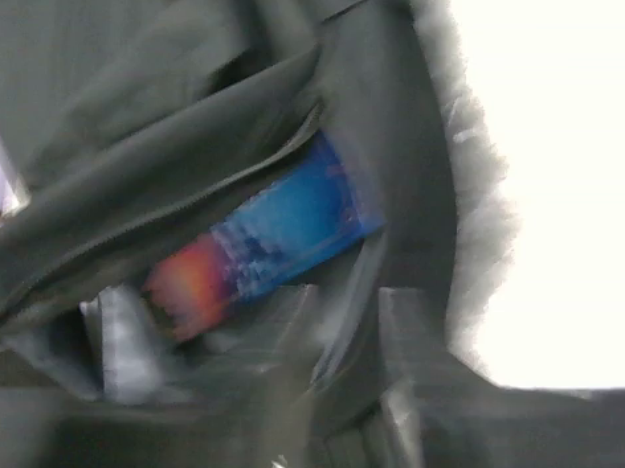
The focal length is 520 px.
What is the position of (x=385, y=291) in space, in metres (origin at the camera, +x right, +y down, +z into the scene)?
(0.036, 0.028, 0.249)

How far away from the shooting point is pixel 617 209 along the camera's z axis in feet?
0.77

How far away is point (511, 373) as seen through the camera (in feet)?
0.89

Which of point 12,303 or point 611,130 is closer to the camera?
point 12,303

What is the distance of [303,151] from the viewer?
9.65 inches

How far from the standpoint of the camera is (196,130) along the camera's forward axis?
23.4 centimetres

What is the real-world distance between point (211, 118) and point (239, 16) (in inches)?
2.52

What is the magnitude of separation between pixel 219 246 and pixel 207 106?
0.351ft

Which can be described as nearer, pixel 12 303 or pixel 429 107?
pixel 12 303

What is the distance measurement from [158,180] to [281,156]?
53mm

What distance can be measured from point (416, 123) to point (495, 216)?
7.0 cm

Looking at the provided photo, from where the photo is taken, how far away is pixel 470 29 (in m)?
0.28

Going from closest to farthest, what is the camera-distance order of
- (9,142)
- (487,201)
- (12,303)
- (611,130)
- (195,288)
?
(12,303), (611,130), (487,201), (195,288), (9,142)

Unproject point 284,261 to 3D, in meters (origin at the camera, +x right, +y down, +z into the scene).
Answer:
(-0.015, 0.015, 0.295)

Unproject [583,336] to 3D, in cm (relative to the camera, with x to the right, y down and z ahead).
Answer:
(13.6, 5.2, 24.8)

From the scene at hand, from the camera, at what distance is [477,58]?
27.7 centimetres

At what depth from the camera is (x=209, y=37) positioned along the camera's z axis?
27.4cm

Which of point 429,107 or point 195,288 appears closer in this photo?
point 429,107

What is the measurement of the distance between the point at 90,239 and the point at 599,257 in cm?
23.0

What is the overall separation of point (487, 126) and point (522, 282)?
0.283ft

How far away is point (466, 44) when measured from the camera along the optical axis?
0.28 meters

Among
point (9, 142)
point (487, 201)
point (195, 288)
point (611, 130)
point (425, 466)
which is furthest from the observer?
point (9, 142)

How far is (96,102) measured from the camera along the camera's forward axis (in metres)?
0.33
